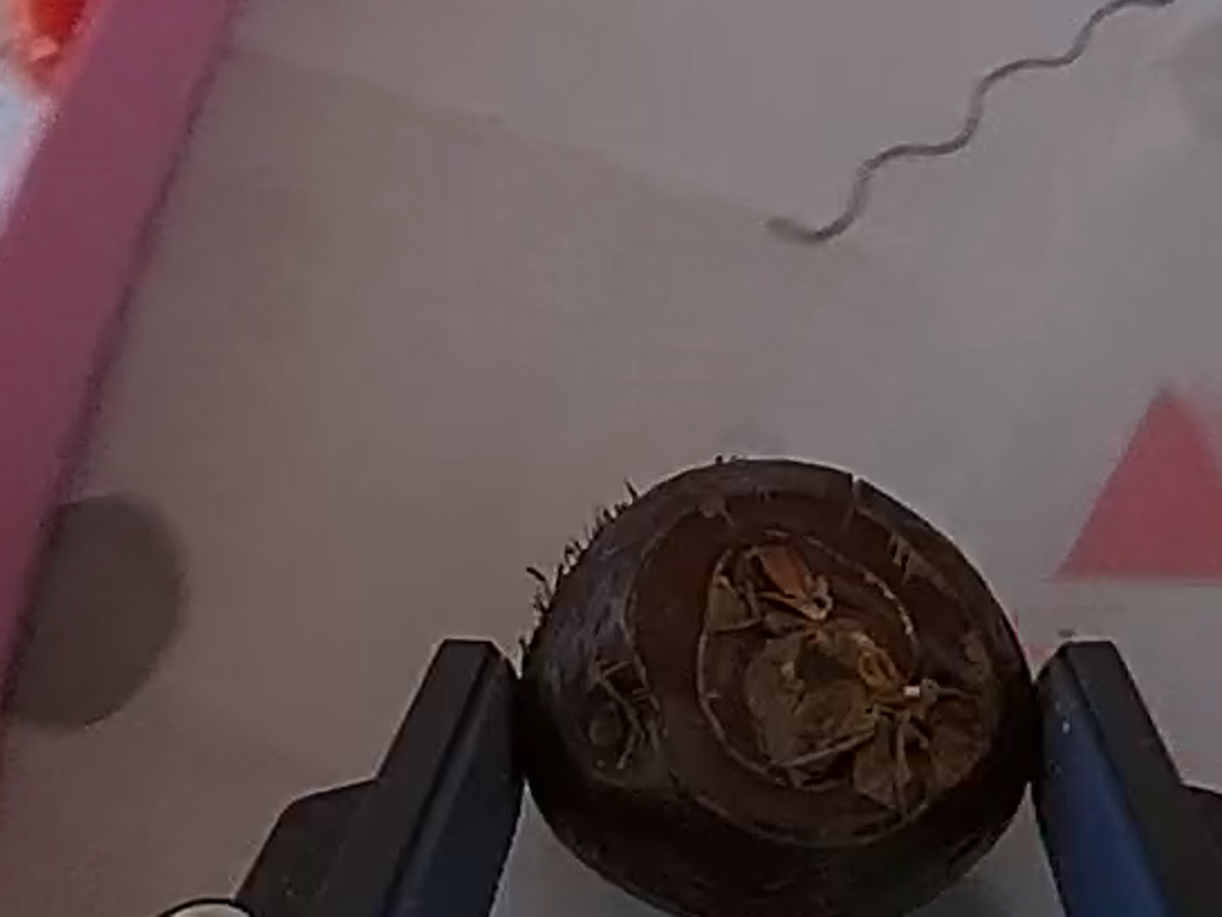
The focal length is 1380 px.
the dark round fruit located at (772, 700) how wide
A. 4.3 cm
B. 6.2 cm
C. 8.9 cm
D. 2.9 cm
A
